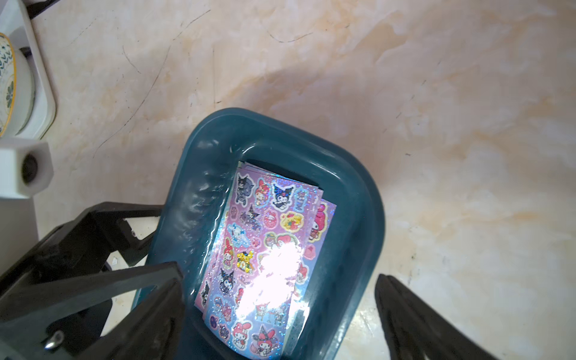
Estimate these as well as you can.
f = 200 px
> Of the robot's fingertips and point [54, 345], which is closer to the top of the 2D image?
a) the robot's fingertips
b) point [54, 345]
a
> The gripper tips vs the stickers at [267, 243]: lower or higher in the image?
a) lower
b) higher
a
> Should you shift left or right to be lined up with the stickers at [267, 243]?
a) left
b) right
a
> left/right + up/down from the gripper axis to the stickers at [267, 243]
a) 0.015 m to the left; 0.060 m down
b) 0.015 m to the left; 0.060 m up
a
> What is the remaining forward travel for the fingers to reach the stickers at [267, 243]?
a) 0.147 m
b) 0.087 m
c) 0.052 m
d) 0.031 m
b
